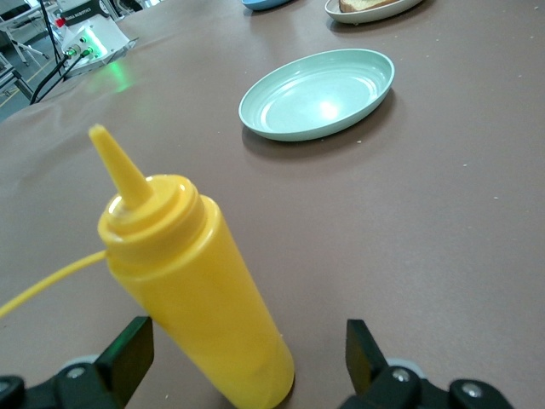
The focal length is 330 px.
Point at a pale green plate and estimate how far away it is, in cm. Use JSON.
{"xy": [317, 95], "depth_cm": 43.5}
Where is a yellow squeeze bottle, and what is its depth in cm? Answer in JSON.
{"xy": [173, 255], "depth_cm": 10.3}
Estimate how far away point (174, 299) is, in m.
0.11
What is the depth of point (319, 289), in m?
0.24
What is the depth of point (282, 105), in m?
0.45
